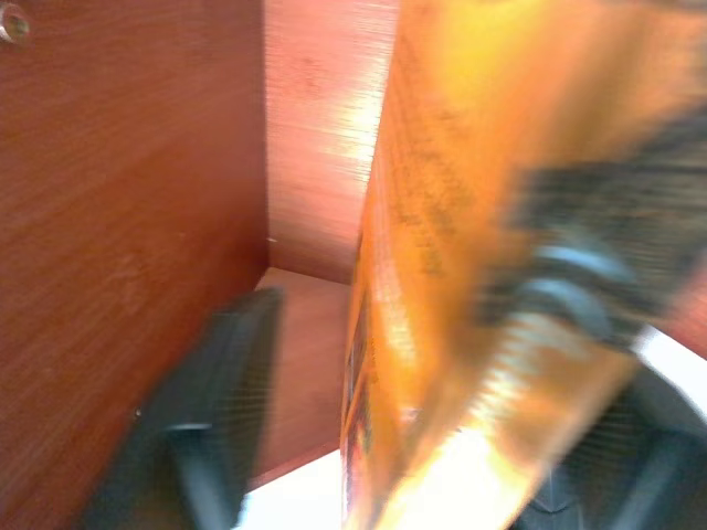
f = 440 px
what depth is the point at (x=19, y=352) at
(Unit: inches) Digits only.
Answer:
5.3
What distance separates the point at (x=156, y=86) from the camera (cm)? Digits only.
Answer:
17.0
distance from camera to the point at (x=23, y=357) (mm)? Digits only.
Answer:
136
